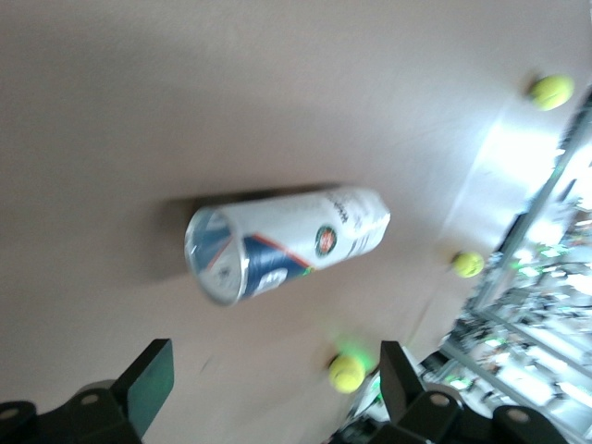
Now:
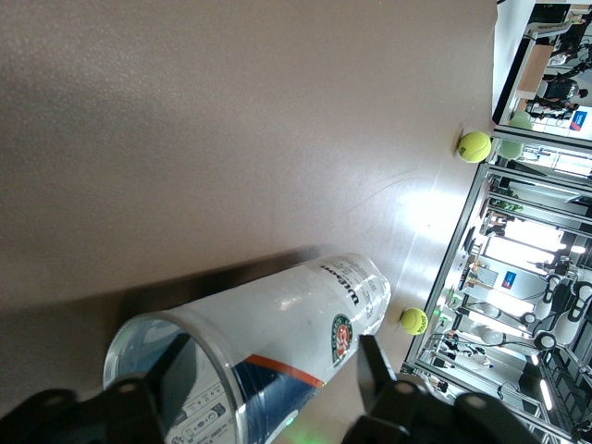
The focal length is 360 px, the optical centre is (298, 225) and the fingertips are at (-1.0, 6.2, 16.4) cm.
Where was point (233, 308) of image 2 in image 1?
[255, 210]
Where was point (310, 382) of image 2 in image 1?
[293, 259]
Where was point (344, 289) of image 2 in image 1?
[336, 212]
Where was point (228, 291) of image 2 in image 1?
[257, 201]
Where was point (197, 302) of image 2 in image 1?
[236, 204]
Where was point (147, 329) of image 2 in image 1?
[208, 219]
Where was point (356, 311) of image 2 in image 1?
[343, 227]
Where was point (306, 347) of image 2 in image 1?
[294, 238]
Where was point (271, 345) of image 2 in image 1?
[269, 231]
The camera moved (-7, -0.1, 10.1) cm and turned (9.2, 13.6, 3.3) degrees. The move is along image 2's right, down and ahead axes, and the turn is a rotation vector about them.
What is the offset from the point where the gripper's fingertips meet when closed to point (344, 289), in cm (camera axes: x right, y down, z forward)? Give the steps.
Same point in image 1: (336, 212)
Lens distortion: small
With the camera's turn undone = (336, 212) rotated by (-9.2, -13.6, -3.3) degrees = (251, 271)
Disparity in x = 251 - 344 = -93 px
Pixels from centre = 251 - 298 = -47 px
Depth = (focal length * move right - pixels from centre * move ahead) / disparity = (360 * (-7) - (-47) * 10.1) / (-93) = (-2520 - (-474.7)) / (-93) = -2045.3 / (-93) = 22.0 cm
Right of the camera = (x - centre x) * depth / focal length = (344 - 298) * 22.0 / 360 = 2.8 cm
Down from the camera = (y - centre y) * depth / focal length = (289 - 225) * 22.0 / 360 = 3.9 cm
From the fingertips = (right, down, depth) - fingertips = (2.8, 3.9, 22.0) - (-1.0, 6.2, 16.4) = (3.8, -2.3, 5.6) cm
Between the fingers? no
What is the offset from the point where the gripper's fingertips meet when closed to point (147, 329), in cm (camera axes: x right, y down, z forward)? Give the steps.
Same point in image 1: (208, 219)
Lens distortion: small
With the camera's turn undone = (208, 219) rotated by (-9.2, -13.6, -3.3) degrees = (109, 288)
Disparity in y = 288 - 329 = -41 px
Pixels from centre = 288 - 225 = 63 px
Depth = (focal length * move down - pixels from centre * move ahead) / disparity = (360 * (-0.1) - 63 * 10.1) / (-41) = (-36 - 636.3) / (-41) = -672.3 / (-41) = 16.4 cm
Right of the camera = (x - centre x) * depth / focal length = (147 - 298) * 16.4 / 360 = -6.9 cm
Down from the camera = (y - centre y) * depth / focal length = (329 - 225) * 16.4 / 360 = 4.7 cm
From the fingertips = (right, down, depth) - fingertips = (-6.9, 4.7, 16.4) - (-1.0, 6.2, 16.4) = (-5.9, -1.5, 0.0) cm
Between the fingers? no
